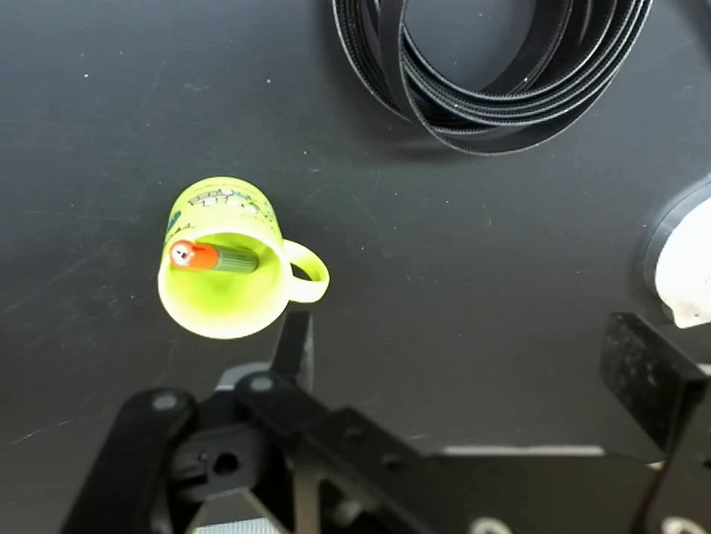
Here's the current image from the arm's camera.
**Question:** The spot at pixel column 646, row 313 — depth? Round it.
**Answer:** Its depth is about 62 centimeters.

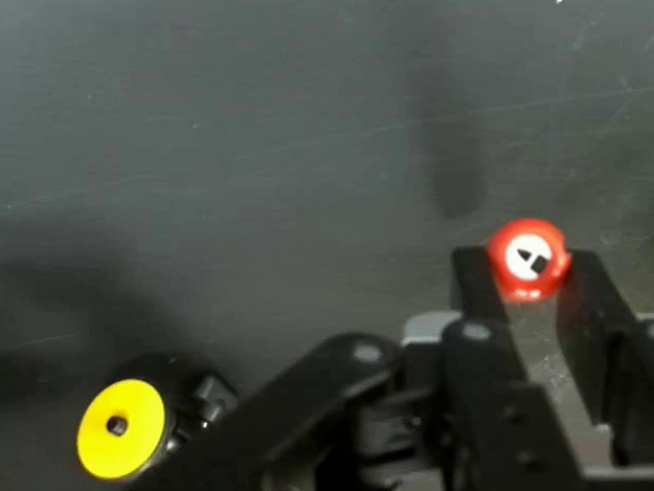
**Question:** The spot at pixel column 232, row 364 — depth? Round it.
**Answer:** Its depth is about 32 centimeters.

